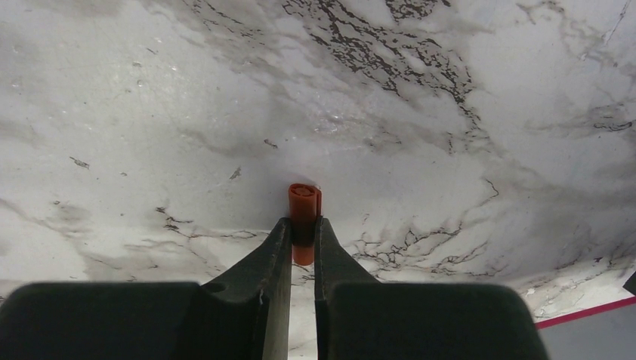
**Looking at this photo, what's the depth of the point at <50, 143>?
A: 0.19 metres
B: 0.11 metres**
B: 0.11 metres

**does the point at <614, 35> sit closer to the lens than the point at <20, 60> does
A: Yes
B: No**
B: No

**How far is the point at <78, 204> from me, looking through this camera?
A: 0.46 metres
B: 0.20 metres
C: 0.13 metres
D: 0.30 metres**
C: 0.13 metres

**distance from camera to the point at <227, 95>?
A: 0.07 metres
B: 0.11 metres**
B: 0.11 metres

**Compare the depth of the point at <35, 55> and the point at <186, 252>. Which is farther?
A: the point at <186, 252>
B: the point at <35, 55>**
A: the point at <186, 252>

